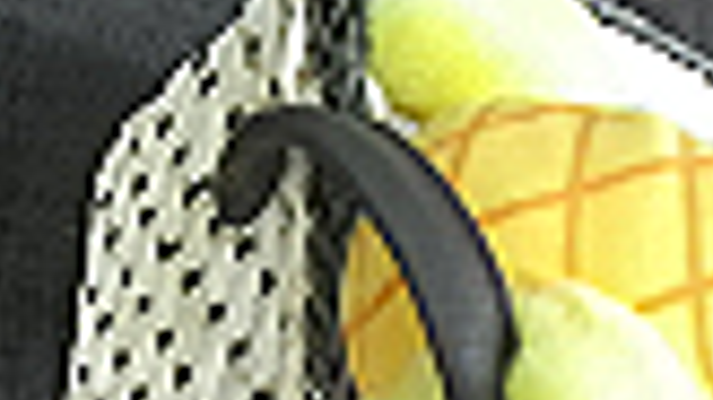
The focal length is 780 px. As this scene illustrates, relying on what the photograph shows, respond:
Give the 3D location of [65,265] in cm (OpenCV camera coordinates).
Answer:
(-18.9, 4.3, 50.3)

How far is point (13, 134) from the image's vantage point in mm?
497

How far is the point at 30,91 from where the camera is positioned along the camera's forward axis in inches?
20.03

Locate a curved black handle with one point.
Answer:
(421, 291)

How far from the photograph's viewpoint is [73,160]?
0.52 meters

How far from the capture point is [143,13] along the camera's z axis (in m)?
0.57

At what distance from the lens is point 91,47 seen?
54.0cm

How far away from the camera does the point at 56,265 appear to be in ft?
1.64

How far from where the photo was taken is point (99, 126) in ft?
1.75

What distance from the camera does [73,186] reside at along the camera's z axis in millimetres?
516
